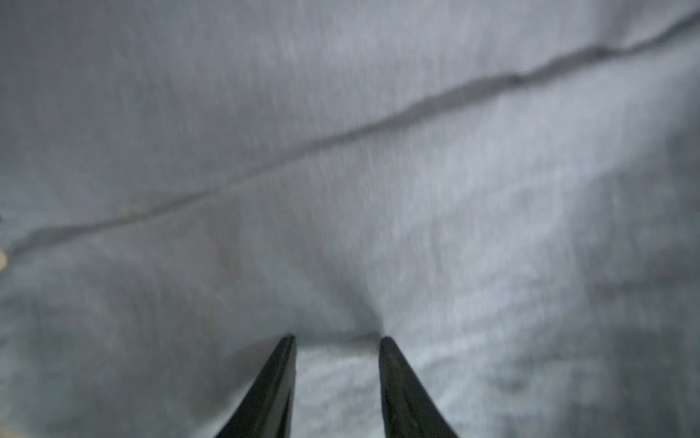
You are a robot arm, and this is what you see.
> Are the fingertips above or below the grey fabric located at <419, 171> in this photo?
below
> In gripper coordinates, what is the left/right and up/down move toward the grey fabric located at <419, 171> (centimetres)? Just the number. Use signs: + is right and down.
2.8, -6.3
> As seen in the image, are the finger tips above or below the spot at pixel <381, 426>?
above
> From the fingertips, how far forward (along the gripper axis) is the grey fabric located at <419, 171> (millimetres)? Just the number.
16
